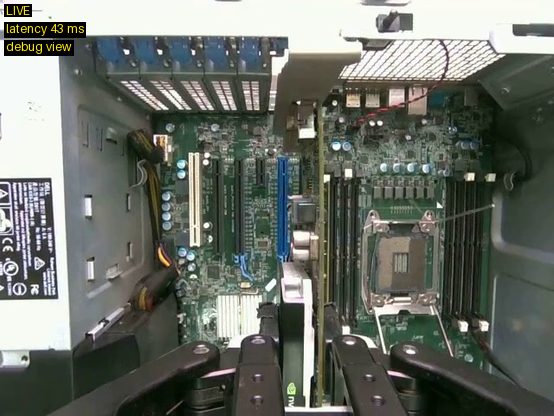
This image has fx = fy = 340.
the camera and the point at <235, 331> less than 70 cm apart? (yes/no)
Yes.
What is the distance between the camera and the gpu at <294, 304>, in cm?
From where the picture was taken, the gpu at <294, 304> is about 12 cm away.
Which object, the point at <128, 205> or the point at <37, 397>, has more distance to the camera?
Given the point at <128, 205> and the point at <37, 397>, the farther one from the lens is the point at <128, 205>.
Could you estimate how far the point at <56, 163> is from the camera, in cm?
The depth of the point at <56, 163> is 18 cm.
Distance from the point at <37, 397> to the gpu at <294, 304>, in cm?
The segment joining the gpu at <294, 304> and the point at <37, 397> has a length of 16 cm.
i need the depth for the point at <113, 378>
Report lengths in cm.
The camera is separated from the point at <113, 378> by 20 cm.
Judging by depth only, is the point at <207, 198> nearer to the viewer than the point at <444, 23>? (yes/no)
No.
